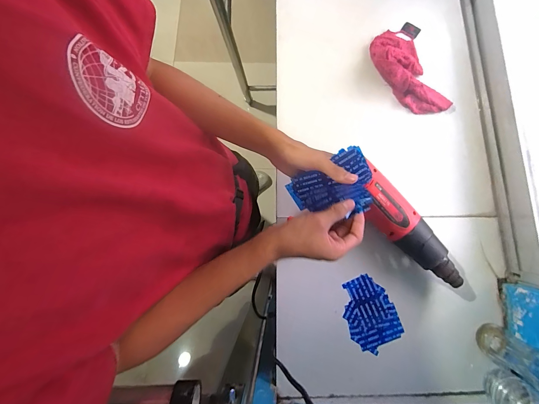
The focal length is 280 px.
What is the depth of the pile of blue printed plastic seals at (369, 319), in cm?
49.8
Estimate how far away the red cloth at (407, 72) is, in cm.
57.6
